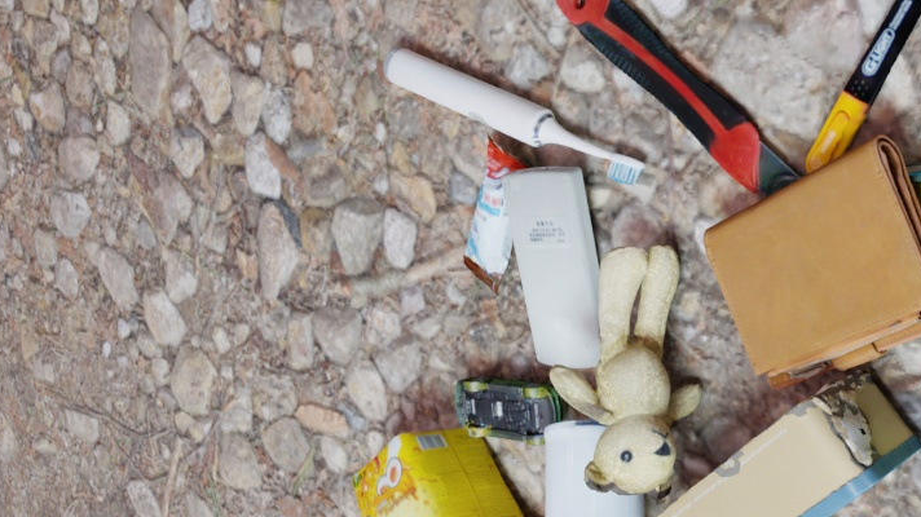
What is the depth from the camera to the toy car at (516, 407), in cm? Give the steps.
Edge pixels: (454, 403), (563, 417)
Actual size across the line of sight: about 7.7 cm
Size in pixels = sqrt((563 - 454)^2 + (417 - 403)^2) = 110 px
Focal length: about 1190 px
Distance = focal length * actual size / size in pixels = 1190 * 7.7 / 110 = 83.3 cm
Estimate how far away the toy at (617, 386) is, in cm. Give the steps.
Edge pixels: (618, 248), (662, 496)
Actual size across the line of sight: about 15.4 cm
Size in pixels = sqrt((662 - 618)^2 + (496 - 248)^2) = 252 px
Distance = focal length * actual size / size in pixels = 1190 * 15.4 / 252 = 72.7 cm
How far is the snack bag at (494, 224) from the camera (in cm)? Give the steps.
Edge pixels: (508, 153), (482, 282)
Actual size across the line of sight: about 9.0 cm
Size in pixels = sqrt((508 - 482)^2 + (282 - 153)^2) = 132 px
Distance = focal length * actual size / size in pixels = 1190 * 9.0 / 132 = 81.1 cm
